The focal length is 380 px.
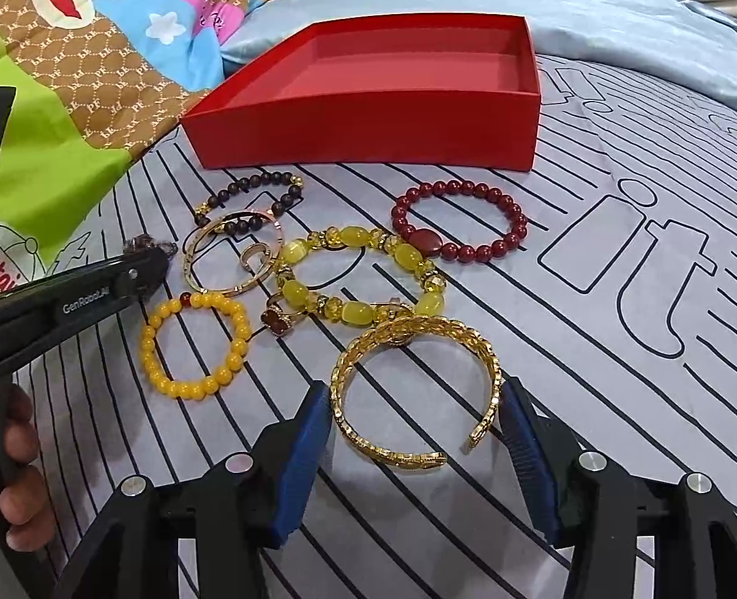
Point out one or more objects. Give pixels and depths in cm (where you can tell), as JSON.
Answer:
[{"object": "light blue pillow", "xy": [660, 25], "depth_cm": 35.2}, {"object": "gold chain cuff", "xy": [415, 392]}, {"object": "orange-yellow bead bracelet", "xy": [194, 343]}, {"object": "thin gold ring bangle", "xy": [231, 258]}, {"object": "dark red bead bracelet", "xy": [464, 221]}, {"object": "yellow-green stone bracelet", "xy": [360, 276]}]

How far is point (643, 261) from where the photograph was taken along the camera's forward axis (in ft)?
0.489

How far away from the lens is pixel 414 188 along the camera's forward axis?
0.197 meters

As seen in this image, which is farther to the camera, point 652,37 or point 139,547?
point 652,37

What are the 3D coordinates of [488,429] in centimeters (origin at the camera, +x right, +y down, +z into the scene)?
(4.2, 4.6, 12.4)

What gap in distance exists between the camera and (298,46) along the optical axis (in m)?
0.344

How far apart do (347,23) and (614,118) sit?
0.302 m

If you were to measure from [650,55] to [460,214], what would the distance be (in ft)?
1.161

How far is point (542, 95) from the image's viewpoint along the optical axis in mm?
260

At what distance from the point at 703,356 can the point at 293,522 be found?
16.8 centimetres

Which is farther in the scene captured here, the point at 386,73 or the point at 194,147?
the point at 386,73

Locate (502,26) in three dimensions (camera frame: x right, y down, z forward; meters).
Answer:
(0.129, -0.287, 0.302)

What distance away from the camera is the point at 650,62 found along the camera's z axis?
0.883 feet

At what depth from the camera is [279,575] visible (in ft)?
0.345

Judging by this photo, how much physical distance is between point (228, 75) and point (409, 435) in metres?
0.542

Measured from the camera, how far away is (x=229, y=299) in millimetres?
178

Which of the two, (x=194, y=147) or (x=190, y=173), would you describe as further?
(x=190, y=173)

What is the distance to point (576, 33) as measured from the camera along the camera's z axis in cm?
29.1
